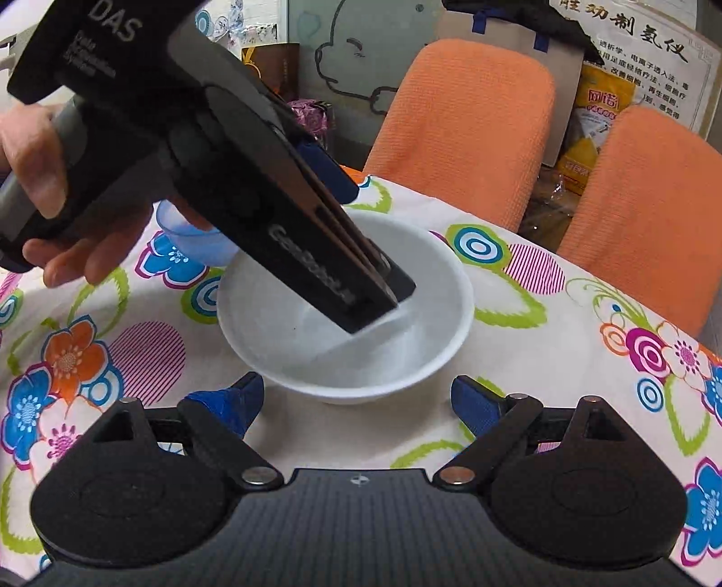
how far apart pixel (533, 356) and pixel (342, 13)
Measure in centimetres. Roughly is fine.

About 152 cm, straight-line.

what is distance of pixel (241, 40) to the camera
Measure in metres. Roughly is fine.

The depth is 1.43 m.

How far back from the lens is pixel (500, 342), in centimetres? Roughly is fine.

Maybe 19 cm.

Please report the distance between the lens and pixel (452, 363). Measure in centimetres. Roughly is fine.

It's 18 cm away.

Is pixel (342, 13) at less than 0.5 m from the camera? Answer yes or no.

No

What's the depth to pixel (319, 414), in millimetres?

About 154 mm from the camera.

